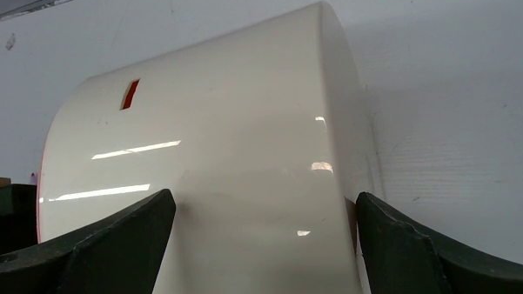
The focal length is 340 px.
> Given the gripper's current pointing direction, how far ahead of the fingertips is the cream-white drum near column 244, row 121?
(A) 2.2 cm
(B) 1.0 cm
A
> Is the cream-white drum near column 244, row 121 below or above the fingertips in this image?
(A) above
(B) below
A
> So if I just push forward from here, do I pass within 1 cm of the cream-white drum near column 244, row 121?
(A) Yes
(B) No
B
